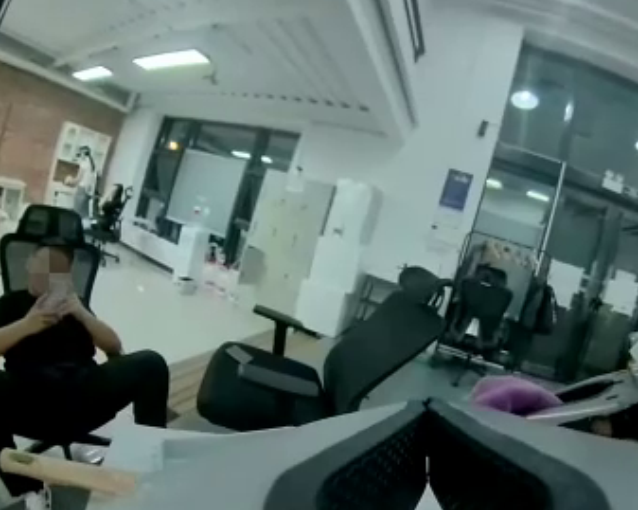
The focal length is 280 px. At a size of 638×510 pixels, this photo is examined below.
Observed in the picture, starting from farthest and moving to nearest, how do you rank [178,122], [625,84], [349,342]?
[178,122]
[625,84]
[349,342]

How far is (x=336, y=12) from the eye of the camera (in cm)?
149.6

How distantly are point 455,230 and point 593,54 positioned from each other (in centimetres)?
323.2

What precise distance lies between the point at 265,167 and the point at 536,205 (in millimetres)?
3747

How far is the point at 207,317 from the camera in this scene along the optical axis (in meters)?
3.24

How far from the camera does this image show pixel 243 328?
10.230 ft

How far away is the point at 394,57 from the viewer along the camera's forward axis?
208.7 cm

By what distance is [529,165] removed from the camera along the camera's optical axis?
2725 millimetres

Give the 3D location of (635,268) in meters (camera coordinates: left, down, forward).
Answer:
(-3.773, 0.151, 2.104)

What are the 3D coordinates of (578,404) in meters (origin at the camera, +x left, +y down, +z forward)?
(-0.189, 0.120, 0.143)

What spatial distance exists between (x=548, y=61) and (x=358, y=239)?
3.61m

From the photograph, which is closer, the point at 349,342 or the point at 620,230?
the point at 349,342

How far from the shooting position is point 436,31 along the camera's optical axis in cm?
307.7

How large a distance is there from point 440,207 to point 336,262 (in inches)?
51.84

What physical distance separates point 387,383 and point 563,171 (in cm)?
317.9

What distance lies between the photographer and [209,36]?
2.68 meters

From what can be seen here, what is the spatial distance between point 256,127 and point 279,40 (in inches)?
80.50

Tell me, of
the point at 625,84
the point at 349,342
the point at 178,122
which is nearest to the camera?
the point at 349,342

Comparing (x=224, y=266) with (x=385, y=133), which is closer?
(x=385, y=133)

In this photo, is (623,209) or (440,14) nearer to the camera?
(623,209)

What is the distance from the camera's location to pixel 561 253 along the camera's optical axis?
2550 millimetres

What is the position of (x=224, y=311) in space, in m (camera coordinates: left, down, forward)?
(1.130, 0.654, 3.488)

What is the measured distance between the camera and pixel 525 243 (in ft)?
8.91
